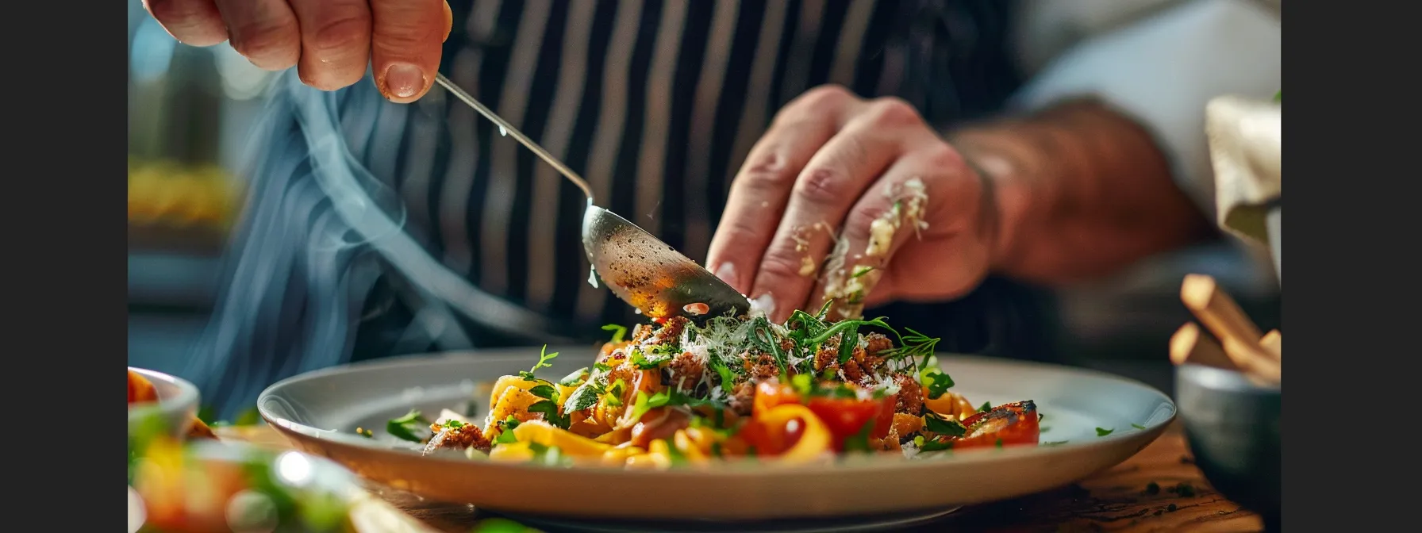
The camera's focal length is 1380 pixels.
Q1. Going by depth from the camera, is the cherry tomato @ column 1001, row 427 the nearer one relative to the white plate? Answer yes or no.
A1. no

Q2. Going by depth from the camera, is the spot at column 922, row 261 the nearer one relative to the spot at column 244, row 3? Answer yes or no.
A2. no

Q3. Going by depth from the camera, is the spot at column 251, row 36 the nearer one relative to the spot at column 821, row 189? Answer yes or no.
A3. yes

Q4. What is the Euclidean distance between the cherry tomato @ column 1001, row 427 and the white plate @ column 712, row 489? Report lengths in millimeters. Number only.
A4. 140

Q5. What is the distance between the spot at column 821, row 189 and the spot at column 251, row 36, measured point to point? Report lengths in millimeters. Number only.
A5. 260

